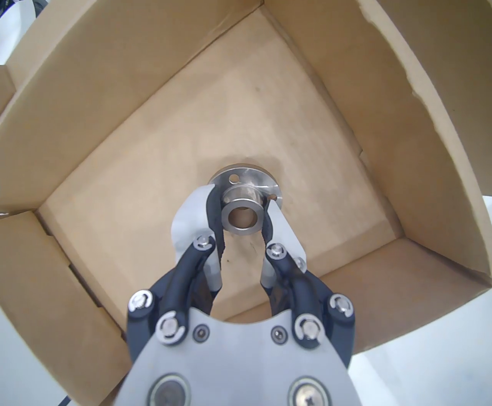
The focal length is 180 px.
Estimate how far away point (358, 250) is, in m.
0.144
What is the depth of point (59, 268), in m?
0.179
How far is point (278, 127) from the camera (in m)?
0.135
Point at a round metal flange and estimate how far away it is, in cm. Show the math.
Location: (246, 188)
Endpoints: (237, 164), (259, 231)
Span in the image = √((259 − 237)² + (231 − 164)²) = 71 px
Actual span ≈ 4.7 cm
Depth = focal length × actual span / span in the image = 180 × 4.7 / 71 = 11.9 cm
